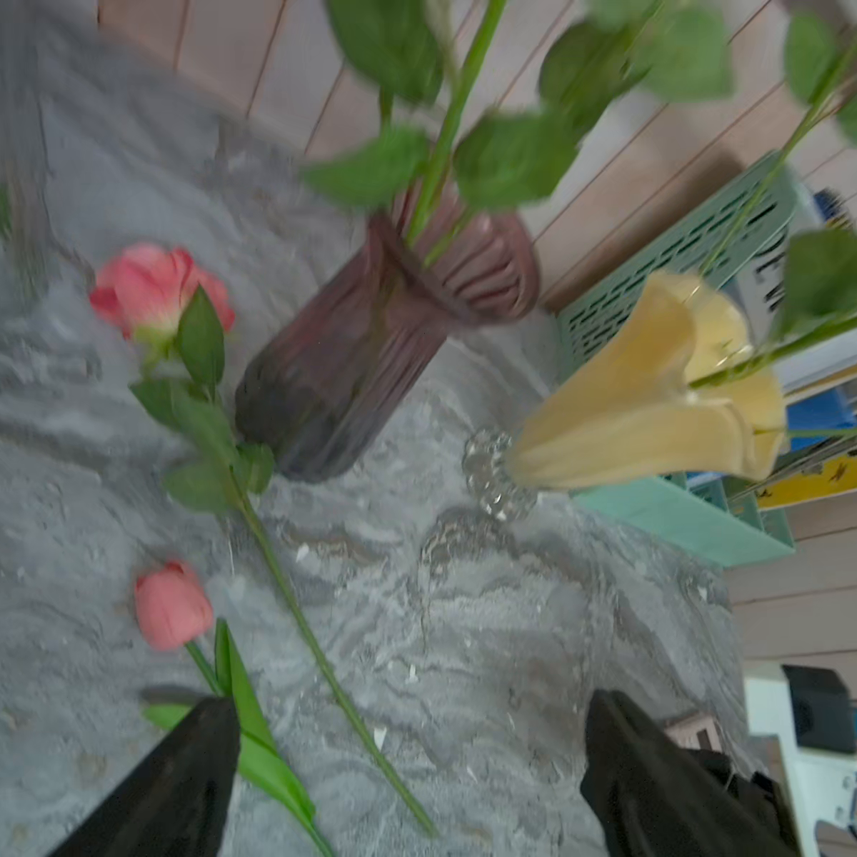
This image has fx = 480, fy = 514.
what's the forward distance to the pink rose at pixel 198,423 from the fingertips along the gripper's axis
Approximately 20.0 centimeters.
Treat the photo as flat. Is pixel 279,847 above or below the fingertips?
Below.
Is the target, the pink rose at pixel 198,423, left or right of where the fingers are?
Left.
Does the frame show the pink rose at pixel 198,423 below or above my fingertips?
Above.
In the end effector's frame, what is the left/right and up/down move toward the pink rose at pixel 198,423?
12.9 centimeters to the left and 3.5 centimeters down.
